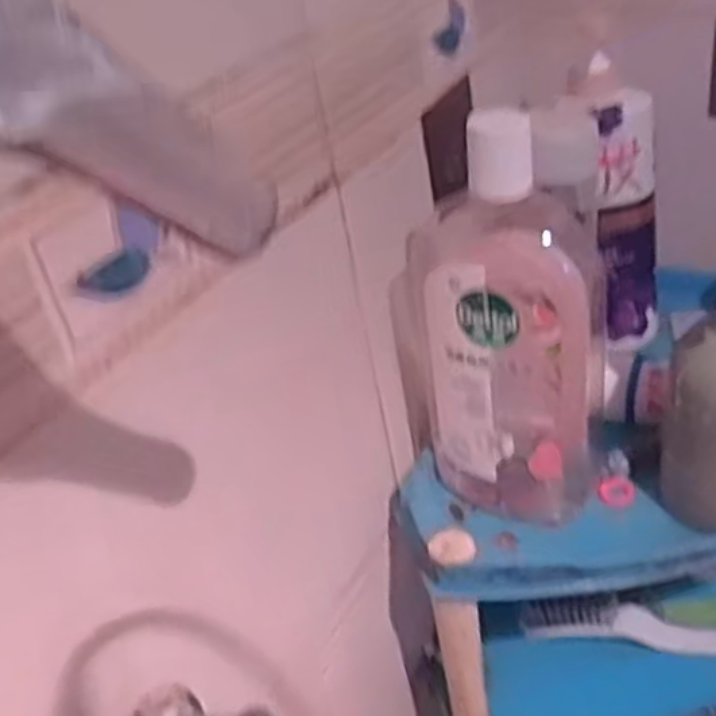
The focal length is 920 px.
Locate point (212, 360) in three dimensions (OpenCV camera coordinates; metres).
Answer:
(-0.070, 0.002, 0.454)

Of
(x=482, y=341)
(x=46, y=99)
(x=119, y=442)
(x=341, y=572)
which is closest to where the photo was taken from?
(x=46, y=99)

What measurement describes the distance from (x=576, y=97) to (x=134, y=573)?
44.0 cm

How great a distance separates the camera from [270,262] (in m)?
0.48

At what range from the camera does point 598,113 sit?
0.62m

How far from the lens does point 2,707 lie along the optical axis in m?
0.37

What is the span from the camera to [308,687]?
57.0 cm

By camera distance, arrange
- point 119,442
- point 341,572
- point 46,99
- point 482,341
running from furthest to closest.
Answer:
point 341,572, point 482,341, point 119,442, point 46,99

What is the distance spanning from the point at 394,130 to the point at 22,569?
33.9cm

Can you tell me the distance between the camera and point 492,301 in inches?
20.09

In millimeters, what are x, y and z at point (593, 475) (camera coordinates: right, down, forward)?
(147, 73, 557)

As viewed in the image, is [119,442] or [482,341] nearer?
[119,442]

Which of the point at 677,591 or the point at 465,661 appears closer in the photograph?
the point at 465,661

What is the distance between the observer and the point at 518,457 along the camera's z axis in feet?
1.85

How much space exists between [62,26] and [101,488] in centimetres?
25.0

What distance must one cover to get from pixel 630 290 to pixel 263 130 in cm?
35.8

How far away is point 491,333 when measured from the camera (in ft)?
1.71

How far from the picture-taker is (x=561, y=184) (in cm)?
63.7

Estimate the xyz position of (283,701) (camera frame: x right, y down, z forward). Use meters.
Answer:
(-0.044, 0.206, 0.548)

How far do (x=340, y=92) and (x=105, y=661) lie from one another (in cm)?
31.4

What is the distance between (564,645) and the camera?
28.45 inches

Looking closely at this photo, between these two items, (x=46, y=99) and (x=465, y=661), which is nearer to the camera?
(x=46, y=99)

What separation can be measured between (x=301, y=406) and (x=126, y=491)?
0.13 metres
